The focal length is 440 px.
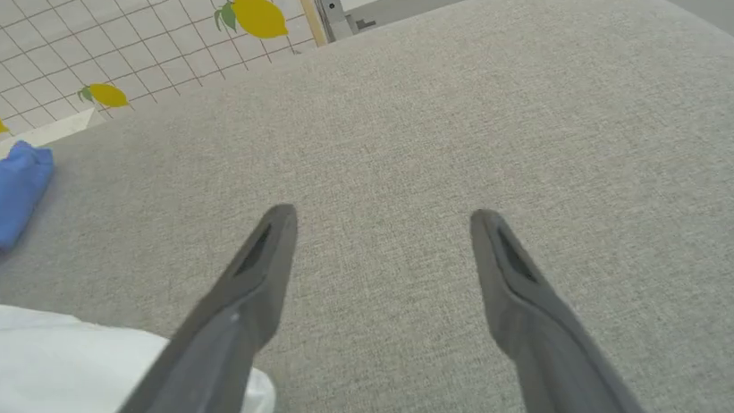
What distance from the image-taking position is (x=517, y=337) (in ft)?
0.267

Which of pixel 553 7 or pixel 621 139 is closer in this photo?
pixel 621 139

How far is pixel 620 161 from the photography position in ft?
0.724

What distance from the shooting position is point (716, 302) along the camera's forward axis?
0.172 meters

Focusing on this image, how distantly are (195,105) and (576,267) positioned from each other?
299 mm

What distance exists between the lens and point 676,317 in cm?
17.1

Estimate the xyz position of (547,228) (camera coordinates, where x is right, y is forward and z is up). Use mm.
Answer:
(83, 203, -10)

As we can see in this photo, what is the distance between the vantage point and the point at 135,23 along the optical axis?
758 millimetres

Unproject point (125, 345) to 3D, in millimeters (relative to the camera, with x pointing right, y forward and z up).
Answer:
(-96, 178, -55)

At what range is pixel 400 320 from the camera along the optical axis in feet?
0.615

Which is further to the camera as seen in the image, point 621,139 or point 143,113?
point 143,113

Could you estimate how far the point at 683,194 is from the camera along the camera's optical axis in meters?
0.203

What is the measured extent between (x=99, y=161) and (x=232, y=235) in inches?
6.23

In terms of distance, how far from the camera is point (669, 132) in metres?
0.228

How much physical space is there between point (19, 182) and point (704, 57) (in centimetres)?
44.7

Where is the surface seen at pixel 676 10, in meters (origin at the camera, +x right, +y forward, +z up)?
(0.228, 0.310, 0.144)

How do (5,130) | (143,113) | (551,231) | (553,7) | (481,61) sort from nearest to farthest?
(551,231) → (481,61) → (553,7) → (143,113) → (5,130)

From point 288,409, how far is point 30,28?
2.843ft

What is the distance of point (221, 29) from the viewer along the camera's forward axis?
796 mm

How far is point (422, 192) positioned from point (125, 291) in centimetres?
16.1

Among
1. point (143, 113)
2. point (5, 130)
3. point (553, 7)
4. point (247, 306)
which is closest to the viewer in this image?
point (247, 306)

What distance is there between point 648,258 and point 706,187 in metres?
0.054

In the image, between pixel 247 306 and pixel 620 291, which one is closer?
pixel 247 306
